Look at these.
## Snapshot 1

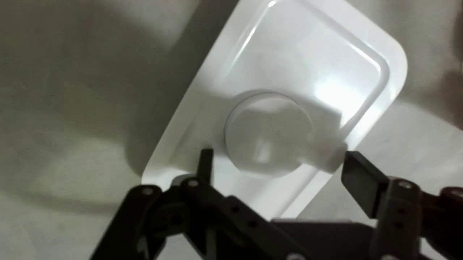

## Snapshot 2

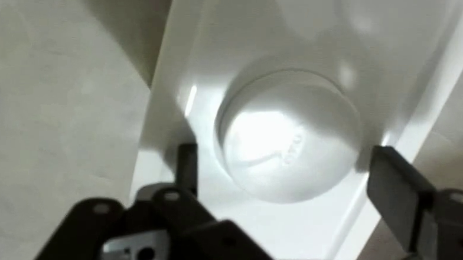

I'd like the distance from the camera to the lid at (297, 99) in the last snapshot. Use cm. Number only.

15.3

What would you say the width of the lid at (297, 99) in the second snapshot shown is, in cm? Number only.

5.2

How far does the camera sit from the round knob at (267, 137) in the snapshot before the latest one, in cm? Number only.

15.1

